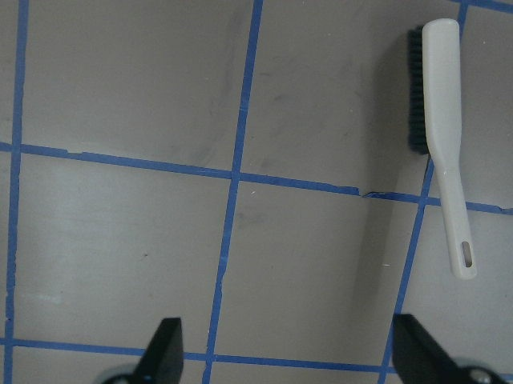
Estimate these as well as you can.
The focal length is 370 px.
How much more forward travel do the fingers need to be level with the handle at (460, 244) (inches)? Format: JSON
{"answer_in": 9.1}
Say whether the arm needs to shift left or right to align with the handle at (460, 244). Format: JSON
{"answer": "right"}
